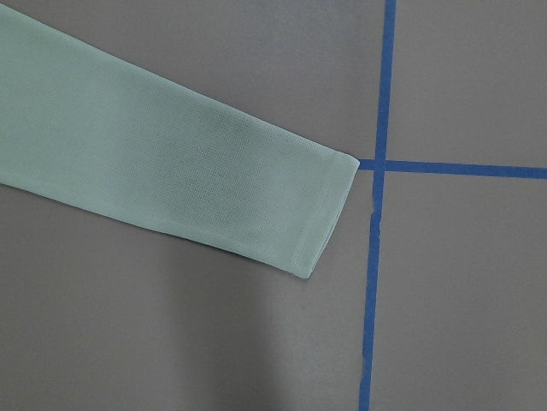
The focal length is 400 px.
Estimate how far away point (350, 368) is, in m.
0.380
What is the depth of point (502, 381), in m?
0.375
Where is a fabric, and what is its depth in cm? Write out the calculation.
Location: (103, 137)
Edges: (122, 220), (180, 85)
Size in pixels = √((180 - 122)² + (220 - 85)²) = 147 px
Physical size ≈ 14.2 cm
Depth = focal length · physical size / size in pixels = 400 · 14.2 / 147 = 38.6 cm
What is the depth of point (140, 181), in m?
0.382
